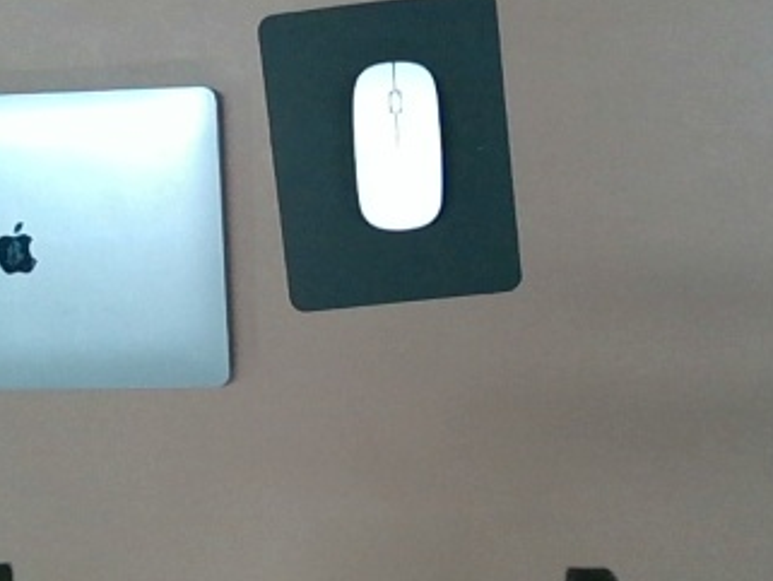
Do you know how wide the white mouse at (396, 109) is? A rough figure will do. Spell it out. Six centimetres.
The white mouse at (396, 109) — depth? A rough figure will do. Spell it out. Sixty-three centimetres.
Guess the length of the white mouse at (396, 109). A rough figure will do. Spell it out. Eleven centimetres.
